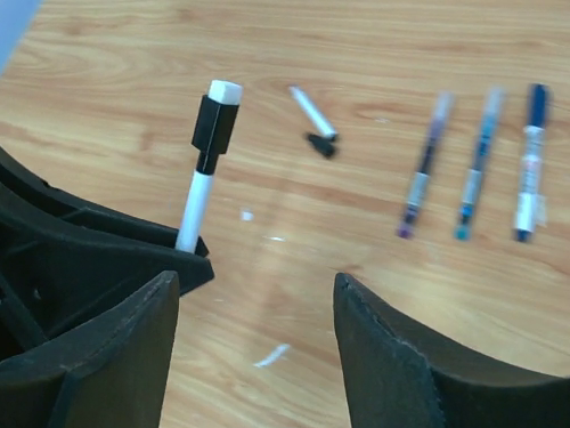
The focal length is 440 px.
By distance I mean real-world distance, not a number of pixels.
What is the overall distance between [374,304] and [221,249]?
12.88 inches

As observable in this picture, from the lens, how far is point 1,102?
2.030 feet

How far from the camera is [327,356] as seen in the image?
1.203 ft

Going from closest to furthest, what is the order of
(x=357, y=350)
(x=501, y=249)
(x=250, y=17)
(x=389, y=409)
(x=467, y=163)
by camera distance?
(x=389, y=409), (x=357, y=350), (x=501, y=249), (x=467, y=163), (x=250, y=17)

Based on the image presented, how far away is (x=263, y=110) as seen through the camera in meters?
0.478

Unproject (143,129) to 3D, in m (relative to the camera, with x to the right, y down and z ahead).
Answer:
(-0.169, -0.100, 0.519)

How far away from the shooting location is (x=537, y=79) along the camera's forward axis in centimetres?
40.4

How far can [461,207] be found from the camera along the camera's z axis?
38.2 centimetres

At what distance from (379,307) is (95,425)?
0.229ft

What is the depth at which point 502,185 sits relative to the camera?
37.9cm

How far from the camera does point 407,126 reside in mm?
423

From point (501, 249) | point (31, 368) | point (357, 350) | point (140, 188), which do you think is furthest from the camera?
point (140, 188)

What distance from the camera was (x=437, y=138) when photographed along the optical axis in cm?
40.3

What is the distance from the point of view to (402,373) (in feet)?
0.268

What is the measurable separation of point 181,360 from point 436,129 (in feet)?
1.020

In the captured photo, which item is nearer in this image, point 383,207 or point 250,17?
point 383,207

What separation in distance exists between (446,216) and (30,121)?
0.539m

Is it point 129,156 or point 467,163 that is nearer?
point 467,163

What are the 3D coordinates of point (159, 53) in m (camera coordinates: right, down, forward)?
(-0.161, -0.205, 0.559)

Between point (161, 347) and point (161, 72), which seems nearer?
point (161, 347)

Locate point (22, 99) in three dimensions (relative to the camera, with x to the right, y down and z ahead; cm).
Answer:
(-37.3, -16.2, 60.8)

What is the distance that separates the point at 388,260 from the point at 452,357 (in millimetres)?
307

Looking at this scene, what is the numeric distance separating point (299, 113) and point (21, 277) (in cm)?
34.8
